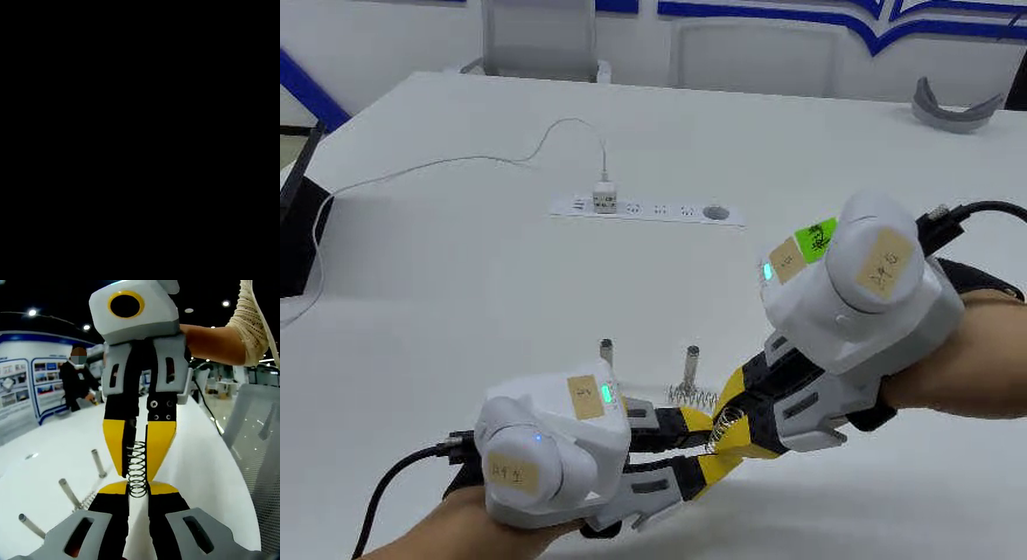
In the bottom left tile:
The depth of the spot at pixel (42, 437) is 485 millimetres.
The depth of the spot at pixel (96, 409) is 1028 millimetres.
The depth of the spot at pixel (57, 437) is 461 millimetres.
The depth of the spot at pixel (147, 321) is 78 millimetres.
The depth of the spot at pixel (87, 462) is 265 millimetres.
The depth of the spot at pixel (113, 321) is 77 millimetres.
